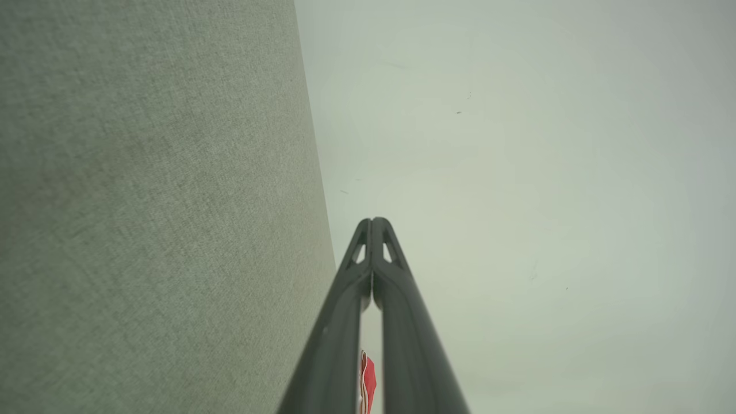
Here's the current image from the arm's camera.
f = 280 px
distance camera to the spot at pixel 450,60: 0.409 meters.
camera-to-spot at pixel 429,64 distance: 0.410 meters.
the spot at pixel 384,98 range from camera: 0.438 meters.
camera depth of the spot at pixel 390,37: 0.401 meters.
the spot at pixel 398,108 distance from viewpoint: 0.440 meters.
the spot at pixel 398,119 depth (from camera): 0.449 meters.
